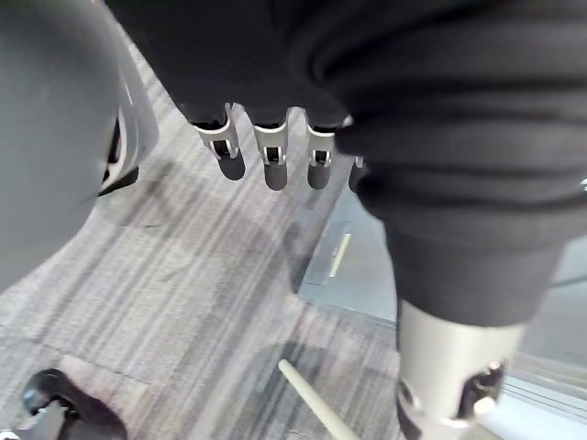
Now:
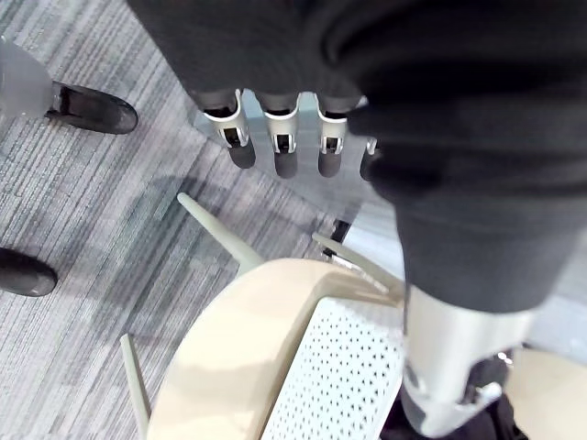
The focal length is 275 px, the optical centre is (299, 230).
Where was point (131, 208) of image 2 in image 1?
[238, 383]
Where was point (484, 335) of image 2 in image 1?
on the gripper
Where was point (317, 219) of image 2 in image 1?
hidden
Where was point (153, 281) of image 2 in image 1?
out of view
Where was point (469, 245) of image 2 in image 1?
on the gripper
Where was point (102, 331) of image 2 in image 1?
out of view
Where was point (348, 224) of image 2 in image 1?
hidden
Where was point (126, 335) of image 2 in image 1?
out of view
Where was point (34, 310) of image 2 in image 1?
out of view
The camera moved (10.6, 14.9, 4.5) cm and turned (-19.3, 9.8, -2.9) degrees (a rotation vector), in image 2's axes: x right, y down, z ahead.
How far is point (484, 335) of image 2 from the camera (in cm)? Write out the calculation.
In image 1: it moves with the camera, so can't triangulate
Depth ~ 6.7 cm
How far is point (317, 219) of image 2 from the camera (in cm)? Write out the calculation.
In image 1: hidden, so can't triangulate
Depth ~ 84.4 cm
